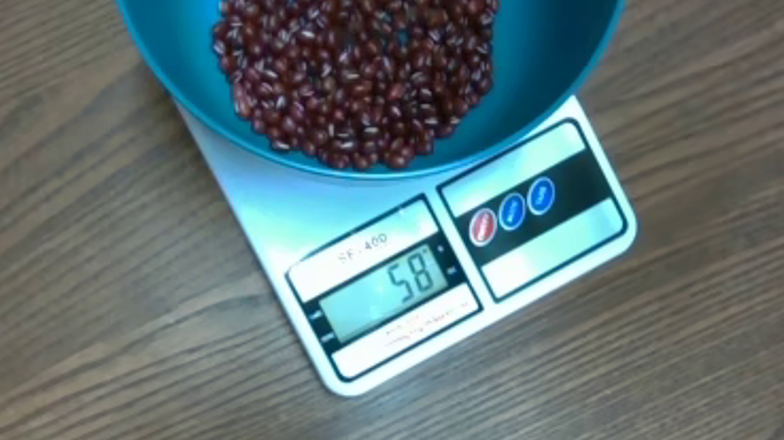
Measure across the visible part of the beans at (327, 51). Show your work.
Actual size ~ 11.1 cm
Edges: (213, 51), (491, 51)
Size in the image = 491 - 213 = 278 px
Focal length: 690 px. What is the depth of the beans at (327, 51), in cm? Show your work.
Depth = focal length * actual size / size in the image = 690 * 11.1 / 278 = 27.6 cm
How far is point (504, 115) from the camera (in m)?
0.251
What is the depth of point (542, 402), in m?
0.305
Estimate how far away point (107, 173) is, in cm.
31.2
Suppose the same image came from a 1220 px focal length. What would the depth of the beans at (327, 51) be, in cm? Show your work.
Depth = focal length * actual size / size in the image = 1220 * 11.1 / 278 = 48.7 cm
